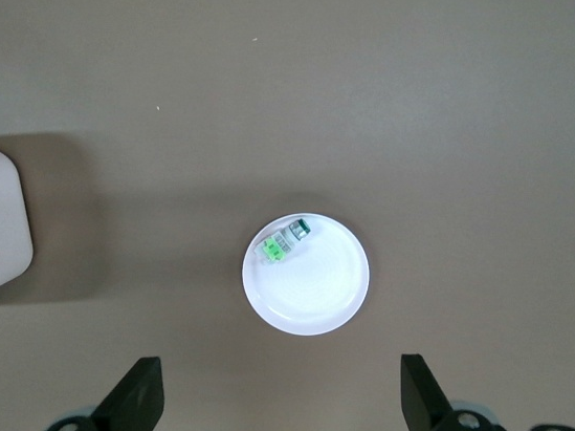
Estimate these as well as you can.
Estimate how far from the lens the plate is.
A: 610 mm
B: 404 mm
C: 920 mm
A
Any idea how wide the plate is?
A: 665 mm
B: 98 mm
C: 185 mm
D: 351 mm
C
